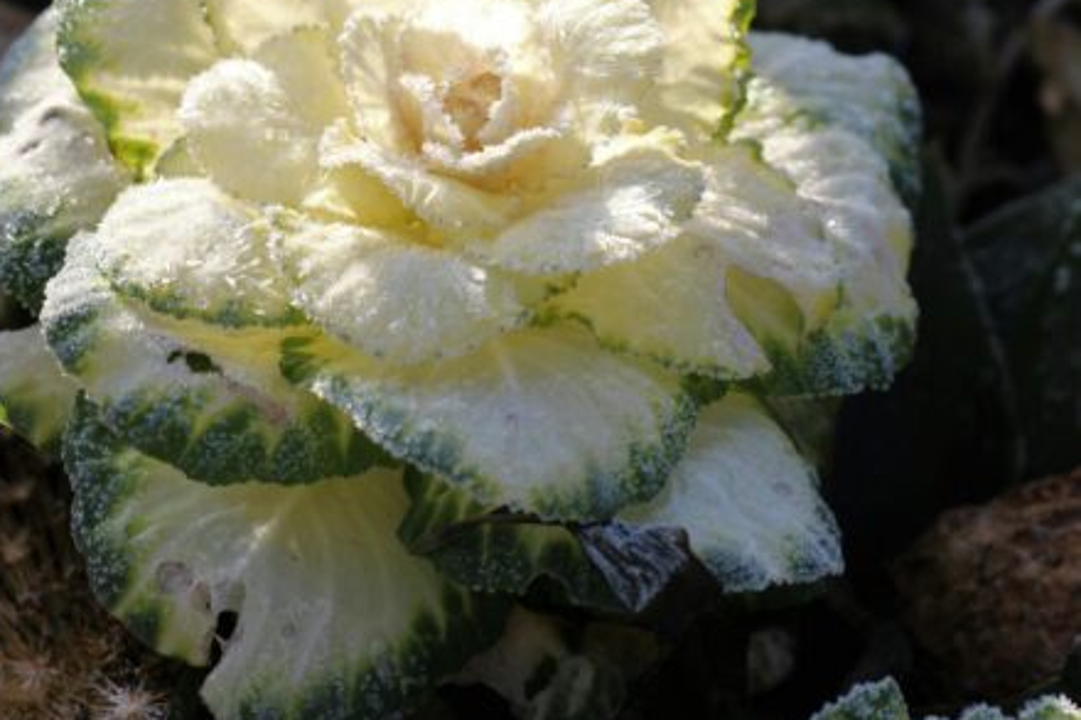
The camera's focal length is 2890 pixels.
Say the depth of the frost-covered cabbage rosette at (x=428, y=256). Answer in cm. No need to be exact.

62 cm

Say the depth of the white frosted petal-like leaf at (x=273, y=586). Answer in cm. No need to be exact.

65 cm

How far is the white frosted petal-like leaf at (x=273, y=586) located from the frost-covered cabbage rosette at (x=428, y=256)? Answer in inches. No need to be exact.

3 in

